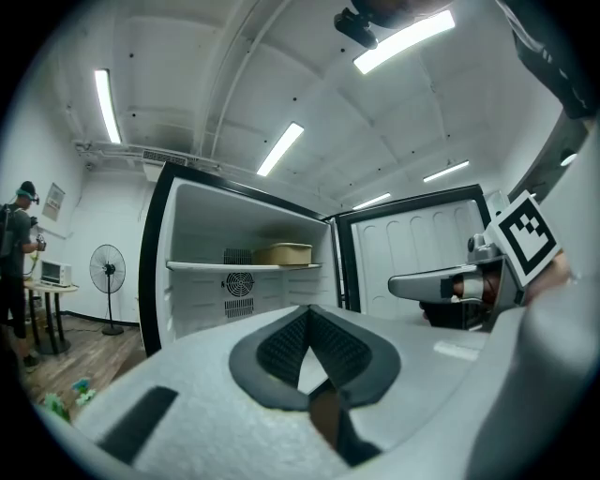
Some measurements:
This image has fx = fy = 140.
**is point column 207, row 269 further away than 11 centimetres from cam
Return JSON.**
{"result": true}

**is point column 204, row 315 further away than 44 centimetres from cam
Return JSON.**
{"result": false}

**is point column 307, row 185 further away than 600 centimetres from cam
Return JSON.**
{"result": false}

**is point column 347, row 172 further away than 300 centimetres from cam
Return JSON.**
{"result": true}

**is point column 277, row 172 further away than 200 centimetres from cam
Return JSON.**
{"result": true}

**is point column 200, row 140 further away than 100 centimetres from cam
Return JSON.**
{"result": true}

